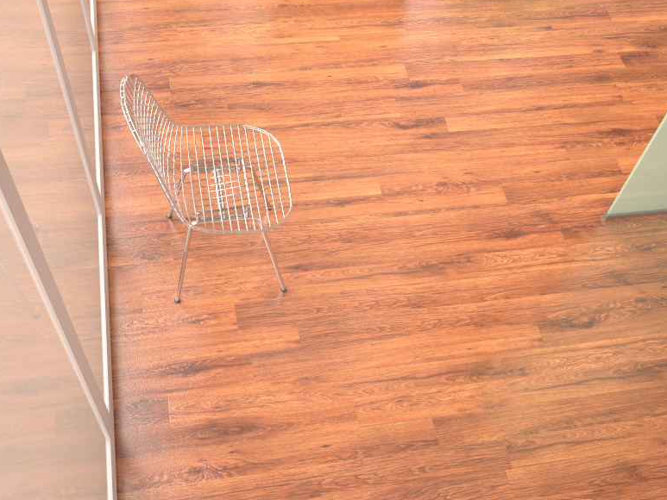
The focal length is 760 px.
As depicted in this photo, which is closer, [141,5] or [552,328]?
[552,328]

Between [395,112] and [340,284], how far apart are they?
1.09 metres

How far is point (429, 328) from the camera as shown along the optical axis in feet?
10.4

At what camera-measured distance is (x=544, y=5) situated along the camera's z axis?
14.9 ft

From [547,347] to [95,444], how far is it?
184 cm

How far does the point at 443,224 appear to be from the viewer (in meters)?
3.50

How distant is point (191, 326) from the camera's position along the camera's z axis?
307 cm

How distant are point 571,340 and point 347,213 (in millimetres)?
1131

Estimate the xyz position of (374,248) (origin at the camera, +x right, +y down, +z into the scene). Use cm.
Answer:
(18, 0, 339)

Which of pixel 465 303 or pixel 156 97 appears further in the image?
pixel 156 97

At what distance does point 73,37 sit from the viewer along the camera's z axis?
3.13 m

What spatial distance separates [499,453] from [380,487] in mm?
488

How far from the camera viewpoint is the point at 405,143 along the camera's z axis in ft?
12.4

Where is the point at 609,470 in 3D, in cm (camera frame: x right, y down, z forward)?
(106, 84, 284)

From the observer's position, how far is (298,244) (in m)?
3.37

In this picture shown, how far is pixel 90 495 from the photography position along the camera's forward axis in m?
2.14

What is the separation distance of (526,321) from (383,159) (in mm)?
1053

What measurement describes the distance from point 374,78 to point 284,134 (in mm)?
618

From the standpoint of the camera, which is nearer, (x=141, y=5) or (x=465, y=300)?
(x=465, y=300)

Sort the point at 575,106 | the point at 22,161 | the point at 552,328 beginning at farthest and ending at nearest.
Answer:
the point at 575,106
the point at 552,328
the point at 22,161

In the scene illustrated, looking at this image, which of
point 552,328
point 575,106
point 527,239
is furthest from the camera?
point 575,106

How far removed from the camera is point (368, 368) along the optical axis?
302 cm

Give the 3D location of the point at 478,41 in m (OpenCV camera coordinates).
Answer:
(0.79, -1.12, 4.29)
